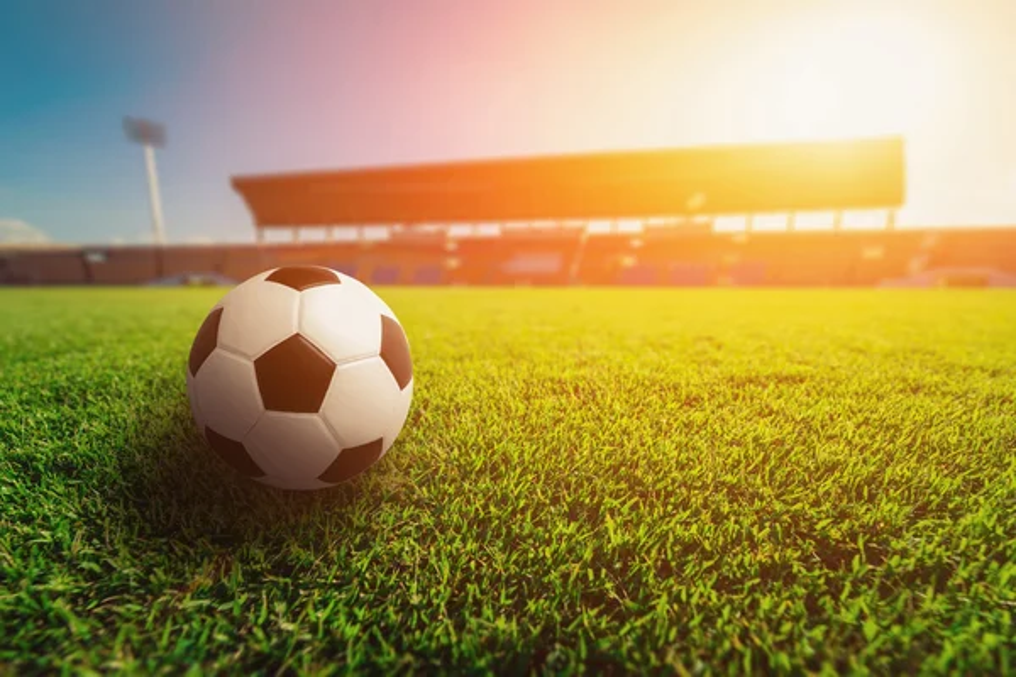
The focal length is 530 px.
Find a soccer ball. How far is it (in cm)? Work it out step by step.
Location: (300, 378)
Edge pixels: (188, 390), (412, 366)
Size in pixels = √((412 - 188)² + (390 - 366)²) = 225 px
Real size ≈ 22.0 cm
Depth = focal length · real size / size in pixels = 530 · 22.0 / 225 = 51.8 cm
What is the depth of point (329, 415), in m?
0.513
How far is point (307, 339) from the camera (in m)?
0.517
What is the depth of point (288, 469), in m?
0.512
